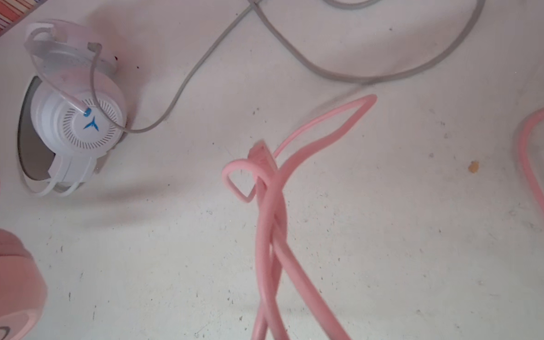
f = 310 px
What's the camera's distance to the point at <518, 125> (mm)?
roughly 214 millimetres

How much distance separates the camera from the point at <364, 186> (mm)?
roughly 249 millimetres

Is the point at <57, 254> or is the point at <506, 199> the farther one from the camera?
the point at <57, 254>

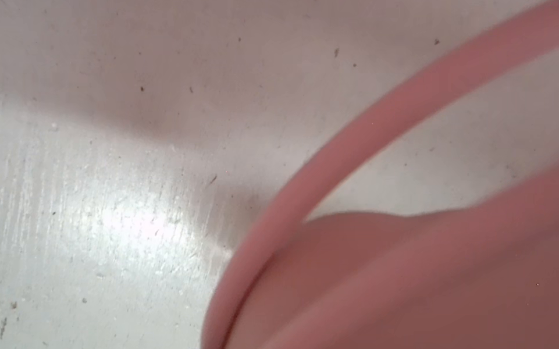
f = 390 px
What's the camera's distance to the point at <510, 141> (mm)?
roughly 170 millimetres

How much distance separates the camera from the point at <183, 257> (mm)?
roughly 149 millimetres

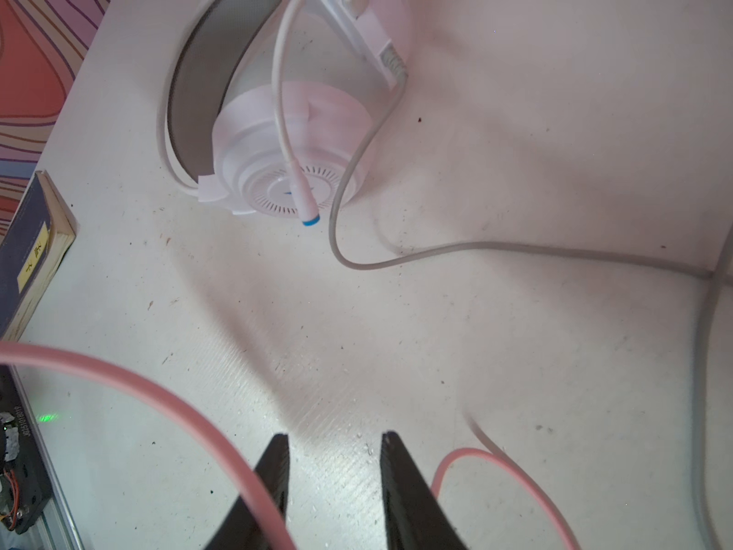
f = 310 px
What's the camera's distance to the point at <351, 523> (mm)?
roughly 211 millimetres

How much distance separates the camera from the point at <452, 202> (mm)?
roughly 209 millimetres

